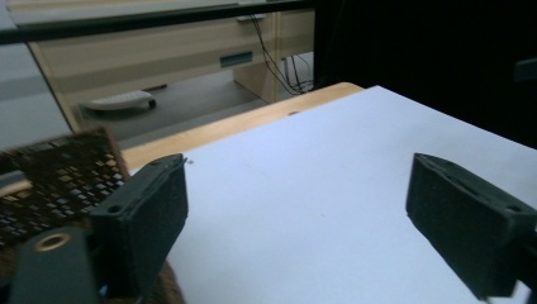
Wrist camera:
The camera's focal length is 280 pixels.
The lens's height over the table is twenty-eight centimetres.
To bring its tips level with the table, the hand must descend twenty-one centimetres.
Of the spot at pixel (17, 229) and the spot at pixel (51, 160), the spot at pixel (17, 229) is lower.
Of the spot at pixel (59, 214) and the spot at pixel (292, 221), the spot at pixel (292, 221) is lower.
